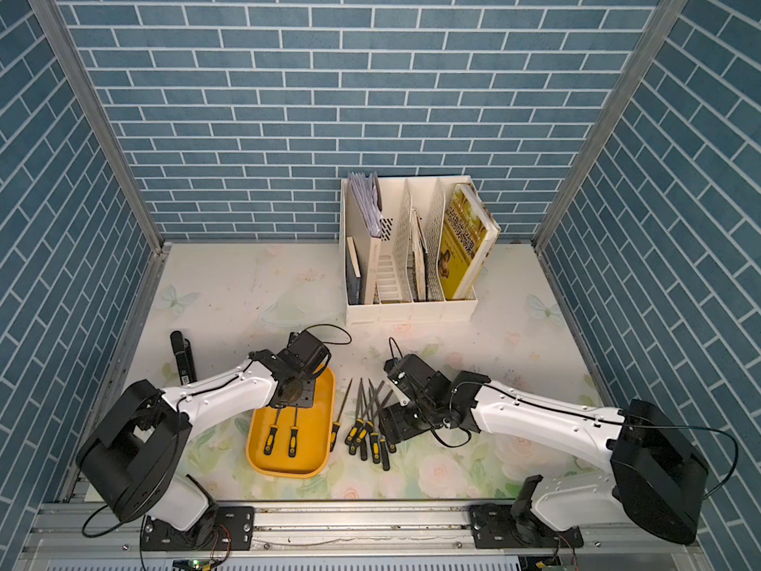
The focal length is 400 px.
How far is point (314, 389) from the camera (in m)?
0.810
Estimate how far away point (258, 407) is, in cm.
61.3
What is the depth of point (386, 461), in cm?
82.5
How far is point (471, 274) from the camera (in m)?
0.980
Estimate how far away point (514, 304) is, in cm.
109.6
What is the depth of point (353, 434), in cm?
84.1
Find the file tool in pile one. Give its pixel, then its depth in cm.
(359, 425), 86.7 cm
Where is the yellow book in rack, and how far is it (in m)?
(470, 233), 0.938 m
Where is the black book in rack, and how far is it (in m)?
(355, 285), 0.933 m
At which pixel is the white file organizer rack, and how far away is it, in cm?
(410, 244), 93.2 cm
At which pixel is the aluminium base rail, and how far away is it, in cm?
(388, 543), 74.1 cm
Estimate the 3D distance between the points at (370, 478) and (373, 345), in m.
0.305
